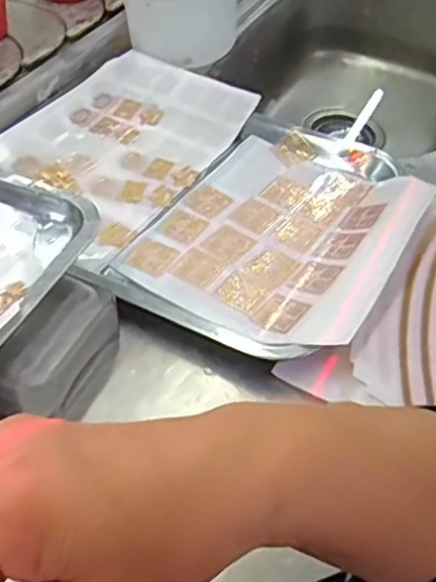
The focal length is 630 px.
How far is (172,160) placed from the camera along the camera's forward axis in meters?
0.590

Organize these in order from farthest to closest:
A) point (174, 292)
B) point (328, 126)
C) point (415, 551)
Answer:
point (328, 126)
point (174, 292)
point (415, 551)

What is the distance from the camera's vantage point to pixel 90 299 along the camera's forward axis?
0.414 m

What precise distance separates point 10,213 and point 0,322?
11.2cm

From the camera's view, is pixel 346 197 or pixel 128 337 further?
pixel 346 197

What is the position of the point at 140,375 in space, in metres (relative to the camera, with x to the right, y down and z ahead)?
(-0.053, 0.057, 0.436)

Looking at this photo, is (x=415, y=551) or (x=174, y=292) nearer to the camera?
(x=415, y=551)

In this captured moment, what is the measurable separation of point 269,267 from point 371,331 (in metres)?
0.097

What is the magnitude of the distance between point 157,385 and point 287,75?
26.09 inches

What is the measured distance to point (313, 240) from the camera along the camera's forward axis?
0.518 metres

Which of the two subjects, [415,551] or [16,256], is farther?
[16,256]

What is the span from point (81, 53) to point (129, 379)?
39.9cm

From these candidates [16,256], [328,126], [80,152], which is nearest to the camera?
[16,256]

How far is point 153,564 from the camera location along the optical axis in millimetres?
185

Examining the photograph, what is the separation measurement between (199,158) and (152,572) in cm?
45.7

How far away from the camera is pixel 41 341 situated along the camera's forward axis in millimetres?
389

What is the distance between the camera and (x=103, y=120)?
62.0cm

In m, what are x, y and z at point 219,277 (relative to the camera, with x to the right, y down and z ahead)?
(0.001, -0.011, 0.490)

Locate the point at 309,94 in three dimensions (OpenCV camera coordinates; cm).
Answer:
(13.8, -29.5, 93.8)

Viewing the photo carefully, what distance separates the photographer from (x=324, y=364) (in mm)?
438

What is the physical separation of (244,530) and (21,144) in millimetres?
467

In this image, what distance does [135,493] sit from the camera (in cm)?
18.7

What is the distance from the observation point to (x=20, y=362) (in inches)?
15.04
